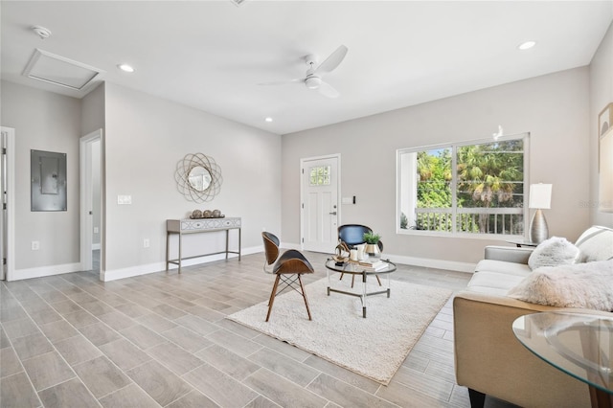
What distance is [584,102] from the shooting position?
334cm

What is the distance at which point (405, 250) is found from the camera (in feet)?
15.7

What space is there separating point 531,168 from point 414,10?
2799 mm

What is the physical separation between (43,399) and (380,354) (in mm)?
2022

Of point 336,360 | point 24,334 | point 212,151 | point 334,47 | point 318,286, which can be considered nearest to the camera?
point 336,360

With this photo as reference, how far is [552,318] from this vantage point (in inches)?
41.8

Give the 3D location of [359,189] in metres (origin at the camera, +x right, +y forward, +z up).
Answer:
(1.06, 5.34, 0.29)

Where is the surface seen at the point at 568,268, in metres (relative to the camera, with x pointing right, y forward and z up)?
(1.27, 1.31, -0.31)

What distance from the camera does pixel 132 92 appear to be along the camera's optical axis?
13.2 feet

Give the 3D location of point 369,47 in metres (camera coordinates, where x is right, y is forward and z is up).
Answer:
(0.68, 2.93, 1.71)

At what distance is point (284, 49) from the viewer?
293 centimetres

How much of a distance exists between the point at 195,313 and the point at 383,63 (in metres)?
3.51

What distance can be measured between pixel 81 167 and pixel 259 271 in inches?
130

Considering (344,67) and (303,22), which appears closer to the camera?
(303,22)

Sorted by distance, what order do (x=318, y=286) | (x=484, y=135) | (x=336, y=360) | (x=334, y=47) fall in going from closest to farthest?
(x=336, y=360) → (x=334, y=47) → (x=318, y=286) → (x=484, y=135)

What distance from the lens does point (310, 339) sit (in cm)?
212

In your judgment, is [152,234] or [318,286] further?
[152,234]

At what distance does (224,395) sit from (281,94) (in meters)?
3.87

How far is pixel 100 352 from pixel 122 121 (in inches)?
127

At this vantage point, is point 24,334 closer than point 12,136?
Yes

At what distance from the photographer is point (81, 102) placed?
4.33 metres

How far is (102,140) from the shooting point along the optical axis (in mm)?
3766

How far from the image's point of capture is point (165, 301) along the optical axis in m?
2.97
